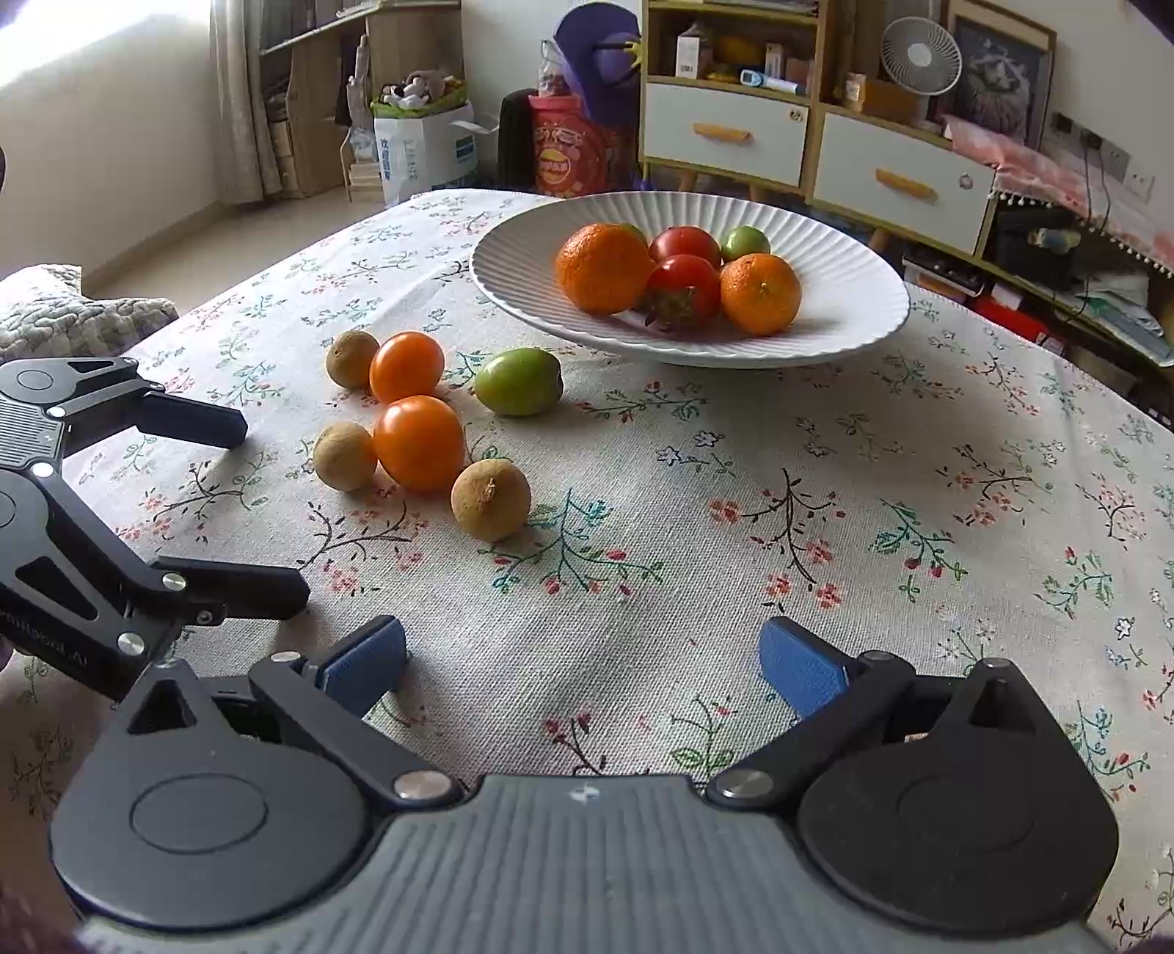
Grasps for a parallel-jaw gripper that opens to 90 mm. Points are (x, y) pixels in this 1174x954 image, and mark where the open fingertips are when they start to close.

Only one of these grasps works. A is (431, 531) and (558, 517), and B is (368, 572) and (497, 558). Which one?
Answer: A

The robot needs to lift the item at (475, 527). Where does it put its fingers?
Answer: [[425, 537], [561, 498]]

